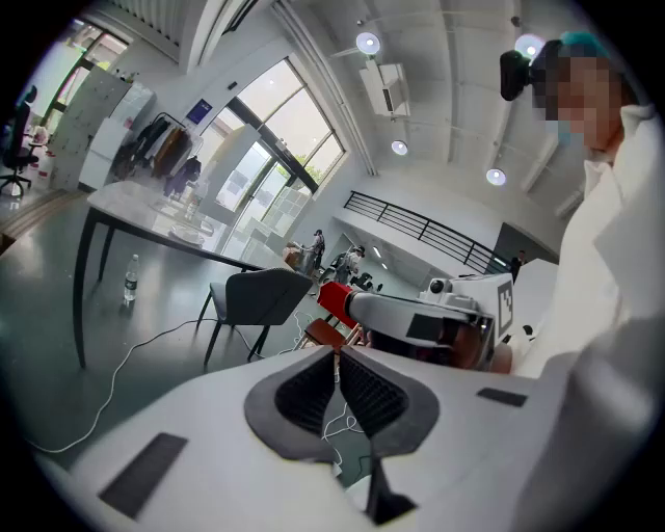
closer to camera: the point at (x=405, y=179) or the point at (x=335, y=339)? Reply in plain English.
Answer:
In the comparison between the point at (x=405, y=179) and the point at (x=335, y=339), the closer to the camera is the point at (x=335, y=339).
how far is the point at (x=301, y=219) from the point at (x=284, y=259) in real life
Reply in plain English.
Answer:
Measured in 3D, the distance from the point at (x=284, y=259) to the point at (x=301, y=219) is 1.30m.
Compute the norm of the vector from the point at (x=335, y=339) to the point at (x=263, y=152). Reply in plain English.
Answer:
A string stretched from the point at (x=335, y=339) to the point at (x=263, y=152) would measure 4.39m.
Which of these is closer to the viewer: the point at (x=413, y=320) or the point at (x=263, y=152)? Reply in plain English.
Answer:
From the camera's viewpoint, the closer of the point at (x=413, y=320) and the point at (x=263, y=152) is the point at (x=413, y=320).
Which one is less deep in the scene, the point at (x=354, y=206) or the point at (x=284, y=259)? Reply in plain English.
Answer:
Between the point at (x=354, y=206) and the point at (x=284, y=259), the one closer to the camera is the point at (x=284, y=259).
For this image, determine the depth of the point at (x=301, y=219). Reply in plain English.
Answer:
The camera's distance to the point at (x=301, y=219) comes out to 3.65m.
